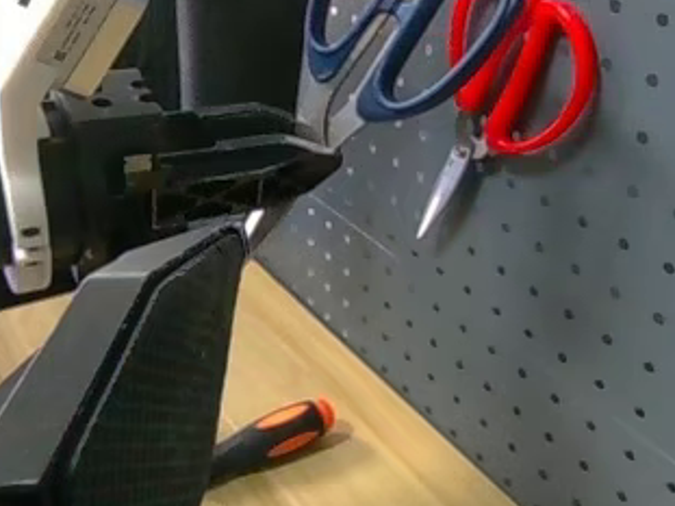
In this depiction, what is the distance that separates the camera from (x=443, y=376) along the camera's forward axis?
0.493 metres

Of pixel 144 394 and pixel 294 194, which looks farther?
pixel 294 194

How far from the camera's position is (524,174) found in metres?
0.391

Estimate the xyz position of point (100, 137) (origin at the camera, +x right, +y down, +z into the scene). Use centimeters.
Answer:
(-7.2, -3.6, 27.1)

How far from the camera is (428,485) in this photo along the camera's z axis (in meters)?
0.476

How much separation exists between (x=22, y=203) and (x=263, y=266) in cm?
41.7

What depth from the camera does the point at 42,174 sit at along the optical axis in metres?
0.265

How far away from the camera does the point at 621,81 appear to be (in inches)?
12.88

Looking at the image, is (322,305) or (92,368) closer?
(92,368)

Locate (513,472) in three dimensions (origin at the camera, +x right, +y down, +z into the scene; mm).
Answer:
(94, 116, 457)

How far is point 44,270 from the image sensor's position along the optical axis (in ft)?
0.909

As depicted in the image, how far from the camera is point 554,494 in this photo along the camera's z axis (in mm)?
431

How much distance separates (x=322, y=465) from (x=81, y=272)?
0.240 m

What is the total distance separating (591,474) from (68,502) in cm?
37.3

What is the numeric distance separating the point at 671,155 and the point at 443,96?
0.091 metres

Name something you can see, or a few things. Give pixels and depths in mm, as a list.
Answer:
- screwdriver (263, 435): 492 mm

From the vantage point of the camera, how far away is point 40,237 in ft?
0.883

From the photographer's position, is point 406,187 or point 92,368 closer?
point 92,368
